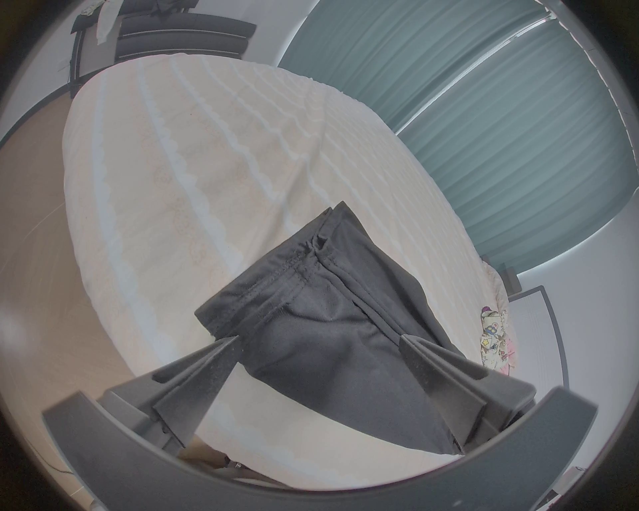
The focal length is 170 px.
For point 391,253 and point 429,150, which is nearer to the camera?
point 391,253

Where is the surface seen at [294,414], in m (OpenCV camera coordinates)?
(-0.019, 0.121, 0.102)

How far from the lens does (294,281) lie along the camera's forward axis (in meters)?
0.148

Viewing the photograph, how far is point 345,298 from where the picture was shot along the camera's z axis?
0.559ft

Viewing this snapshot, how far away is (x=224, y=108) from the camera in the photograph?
0.193m

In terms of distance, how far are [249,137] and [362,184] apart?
21.2 centimetres

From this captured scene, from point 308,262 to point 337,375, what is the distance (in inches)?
4.24

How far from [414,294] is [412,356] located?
6.40 inches

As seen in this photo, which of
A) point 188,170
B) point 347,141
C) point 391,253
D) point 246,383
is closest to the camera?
point 246,383

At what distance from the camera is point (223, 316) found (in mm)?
105

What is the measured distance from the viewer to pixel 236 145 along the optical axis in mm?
177

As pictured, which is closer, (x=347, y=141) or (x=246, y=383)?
(x=246, y=383)

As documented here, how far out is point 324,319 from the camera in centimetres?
15.0

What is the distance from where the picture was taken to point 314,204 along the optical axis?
210mm

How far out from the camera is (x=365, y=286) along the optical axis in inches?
7.34

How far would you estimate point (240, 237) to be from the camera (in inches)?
5.48

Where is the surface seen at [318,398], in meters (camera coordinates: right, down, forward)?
(-0.001, 0.119, 0.119)

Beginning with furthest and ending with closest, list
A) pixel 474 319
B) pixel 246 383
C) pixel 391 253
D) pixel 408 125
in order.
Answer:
1. pixel 408 125
2. pixel 474 319
3. pixel 391 253
4. pixel 246 383

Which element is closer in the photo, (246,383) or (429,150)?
(246,383)

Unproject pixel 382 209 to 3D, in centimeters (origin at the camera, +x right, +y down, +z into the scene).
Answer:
(12.2, -9.0, 31.6)

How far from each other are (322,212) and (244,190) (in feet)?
0.315

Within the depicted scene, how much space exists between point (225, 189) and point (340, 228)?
134mm

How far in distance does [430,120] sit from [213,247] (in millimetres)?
1737
